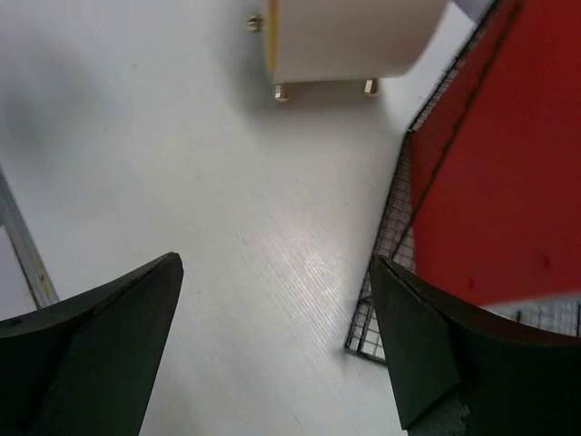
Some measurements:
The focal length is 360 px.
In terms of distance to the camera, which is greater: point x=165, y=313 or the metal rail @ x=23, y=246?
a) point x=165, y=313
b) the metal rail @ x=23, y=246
b
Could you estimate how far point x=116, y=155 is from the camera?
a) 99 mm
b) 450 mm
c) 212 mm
b
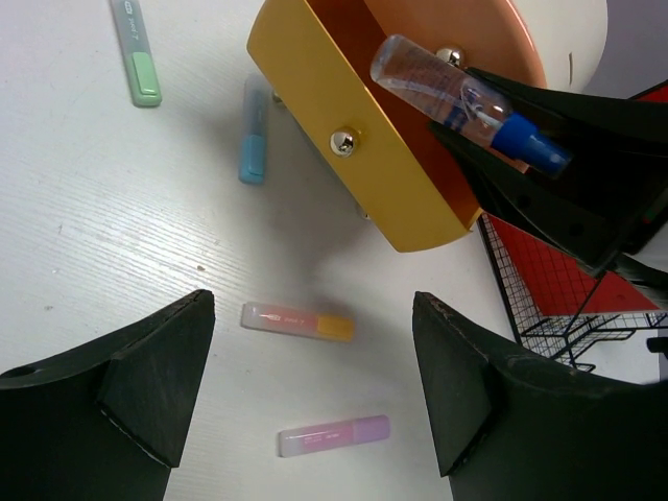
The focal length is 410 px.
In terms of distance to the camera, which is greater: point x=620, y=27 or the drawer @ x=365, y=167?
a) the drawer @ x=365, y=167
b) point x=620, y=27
b
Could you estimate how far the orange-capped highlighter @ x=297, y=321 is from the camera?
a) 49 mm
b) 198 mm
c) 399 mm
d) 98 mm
c
